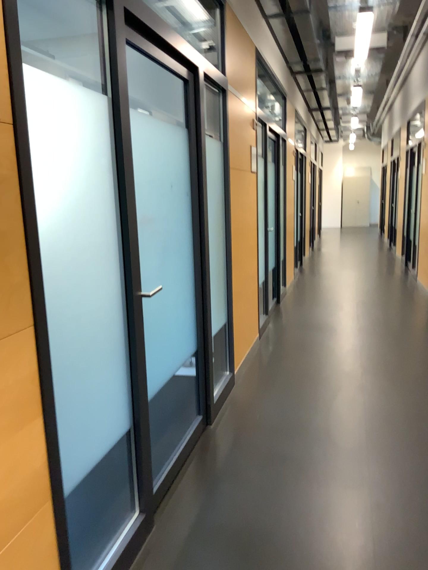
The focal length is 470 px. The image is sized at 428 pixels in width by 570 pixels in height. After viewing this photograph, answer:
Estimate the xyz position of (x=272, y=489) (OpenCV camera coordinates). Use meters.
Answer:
(0.27, 0.99, 2.26)

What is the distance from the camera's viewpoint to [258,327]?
4.63 m

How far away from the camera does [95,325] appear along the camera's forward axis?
161 cm

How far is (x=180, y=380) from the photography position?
3.57 metres

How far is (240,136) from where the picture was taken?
362 centimetres

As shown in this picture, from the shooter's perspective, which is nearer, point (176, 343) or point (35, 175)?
point (35, 175)

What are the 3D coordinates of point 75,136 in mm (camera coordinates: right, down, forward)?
(-426, -453, 1450)

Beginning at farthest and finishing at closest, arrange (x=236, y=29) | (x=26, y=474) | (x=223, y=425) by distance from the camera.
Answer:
(x=236, y=29) > (x=223, y=425) > (x=26, y=474)

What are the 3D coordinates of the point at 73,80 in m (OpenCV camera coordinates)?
(-0.43, -0.61, 1.42)

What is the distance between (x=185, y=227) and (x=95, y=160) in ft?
3.31

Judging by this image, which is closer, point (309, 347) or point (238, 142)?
point (238, 142)

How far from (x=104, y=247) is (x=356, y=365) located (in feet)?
9.02

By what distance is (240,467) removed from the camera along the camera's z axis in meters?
2.46

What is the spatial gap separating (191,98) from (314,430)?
2.02 m

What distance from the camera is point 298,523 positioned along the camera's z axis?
2025 mm

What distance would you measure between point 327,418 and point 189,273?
1.27 meters

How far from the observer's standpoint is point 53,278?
4.37 feet

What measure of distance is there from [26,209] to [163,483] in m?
1.61

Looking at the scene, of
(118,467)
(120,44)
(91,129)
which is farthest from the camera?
(118,467)

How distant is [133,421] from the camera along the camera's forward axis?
1884mm

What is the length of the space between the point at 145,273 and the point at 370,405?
6.25 feet

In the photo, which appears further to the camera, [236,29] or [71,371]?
[236,29]

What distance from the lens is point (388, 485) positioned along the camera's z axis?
228 centimetres
